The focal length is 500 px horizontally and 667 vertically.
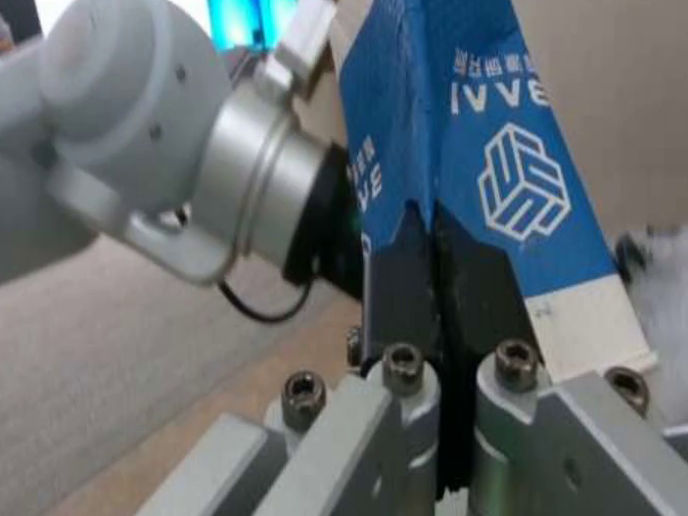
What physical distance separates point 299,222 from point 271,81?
5.8 cm

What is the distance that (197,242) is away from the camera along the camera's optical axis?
0.27m

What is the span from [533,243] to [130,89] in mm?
192

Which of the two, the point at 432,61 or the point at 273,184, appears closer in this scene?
the point at 432,61

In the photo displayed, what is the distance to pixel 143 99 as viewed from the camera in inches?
9.44

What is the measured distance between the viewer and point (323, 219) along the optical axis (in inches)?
10.36

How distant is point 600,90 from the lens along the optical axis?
1030mm

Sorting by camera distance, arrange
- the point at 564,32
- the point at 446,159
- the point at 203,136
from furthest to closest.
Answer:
the point at 564,32 > the point at 203,136 > the point at 446,159

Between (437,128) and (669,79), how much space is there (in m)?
1.05

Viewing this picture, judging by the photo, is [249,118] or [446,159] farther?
[249,118]

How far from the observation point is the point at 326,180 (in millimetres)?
262

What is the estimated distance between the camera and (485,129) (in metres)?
0.15

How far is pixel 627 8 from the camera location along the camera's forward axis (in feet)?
3.14

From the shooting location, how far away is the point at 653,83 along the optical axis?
96.3cm

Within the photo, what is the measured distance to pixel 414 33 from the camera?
0.14 m

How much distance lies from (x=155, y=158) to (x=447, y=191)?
164mm

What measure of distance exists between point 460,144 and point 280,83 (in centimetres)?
14.6

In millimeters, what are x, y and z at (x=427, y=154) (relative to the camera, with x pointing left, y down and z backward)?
(-24, -22, -138)

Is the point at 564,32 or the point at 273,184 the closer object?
the point at 273,184

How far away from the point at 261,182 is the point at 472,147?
140 mm

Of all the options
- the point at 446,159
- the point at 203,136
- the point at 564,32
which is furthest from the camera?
the point at 564,32

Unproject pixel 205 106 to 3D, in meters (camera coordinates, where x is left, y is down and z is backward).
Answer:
(0.069, -0.058, -0.255)

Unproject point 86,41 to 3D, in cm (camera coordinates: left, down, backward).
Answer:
(11.8, -7.5, -23.6)
